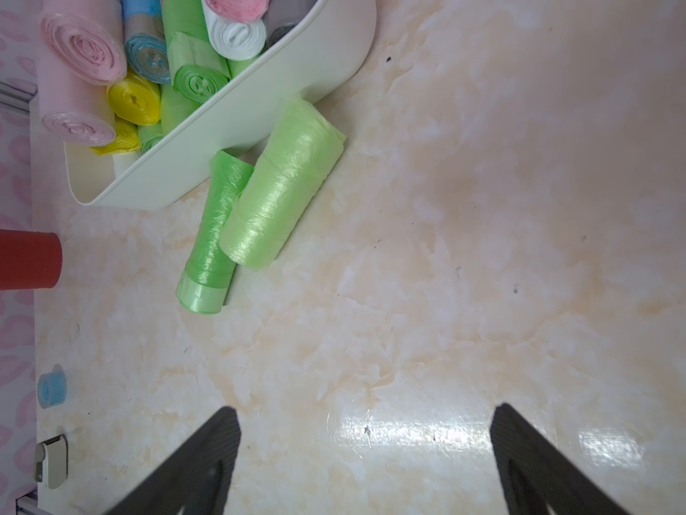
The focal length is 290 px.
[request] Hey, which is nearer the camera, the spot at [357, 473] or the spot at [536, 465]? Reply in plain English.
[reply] Of the spot at [357, 473] and the spot at [536, 465], nearest the camera position is the spot at [536, 465].
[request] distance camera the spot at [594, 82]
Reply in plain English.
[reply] Along the camera's viewing axis, the spot at [594, 82] is 17.2 centimetres out.
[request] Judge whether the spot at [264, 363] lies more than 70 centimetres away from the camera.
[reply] No.
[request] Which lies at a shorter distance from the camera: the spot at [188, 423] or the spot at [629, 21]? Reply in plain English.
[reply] Weighing the spot at [188, 423] against the spot at [629, 21] for camera distance, the nearer is the spot at [629, 21].
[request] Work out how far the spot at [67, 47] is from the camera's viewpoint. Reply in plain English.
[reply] Seen from the camera, the spot at [67, 47] lies at a depth of 24.6 centimetres.
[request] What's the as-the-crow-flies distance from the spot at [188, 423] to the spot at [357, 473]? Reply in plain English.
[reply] Going straight from the spot at [188, 423] to the spot at [357, 473] covers 22.1 centimetres.
